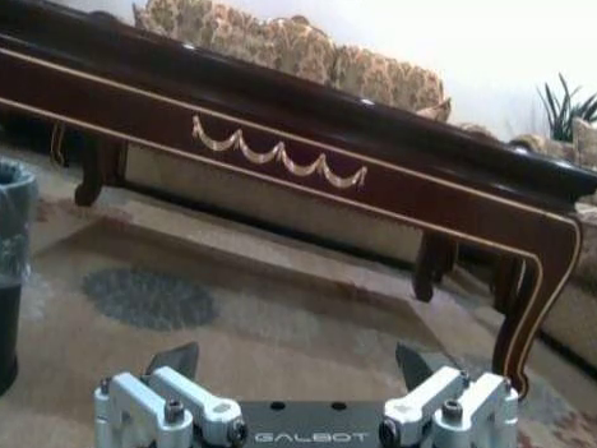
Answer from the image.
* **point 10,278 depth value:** 23.5 in
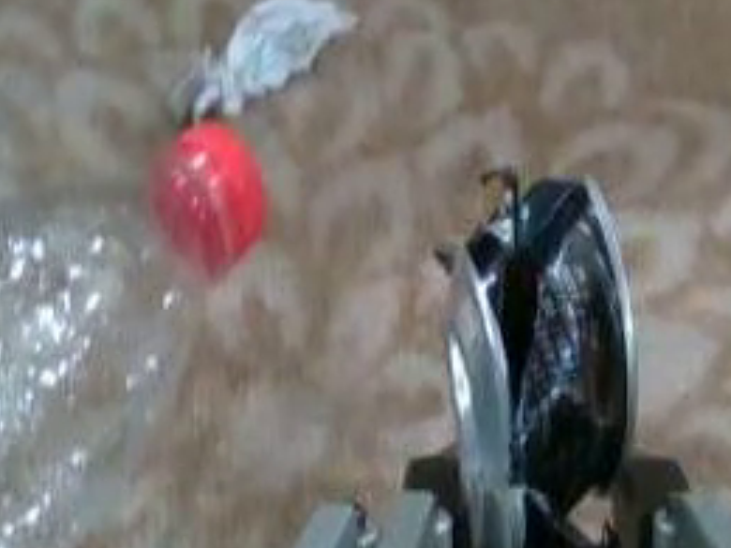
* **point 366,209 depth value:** 12.6 in
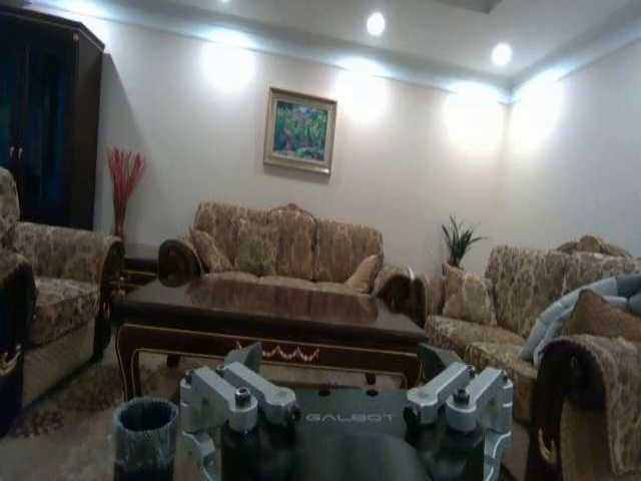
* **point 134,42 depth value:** 135.7 in
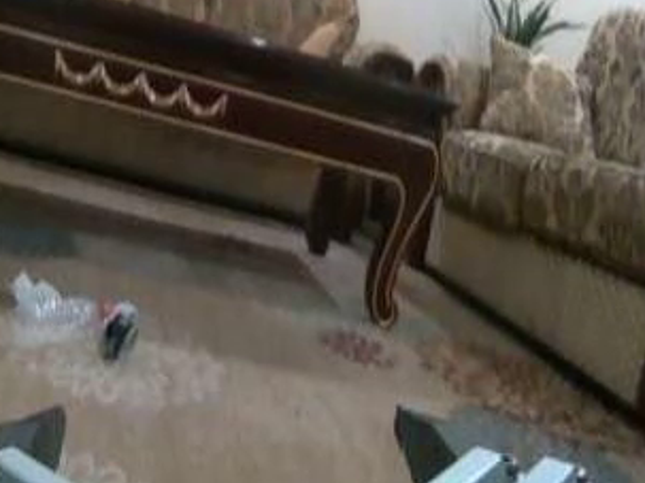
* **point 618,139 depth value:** 106.0 in
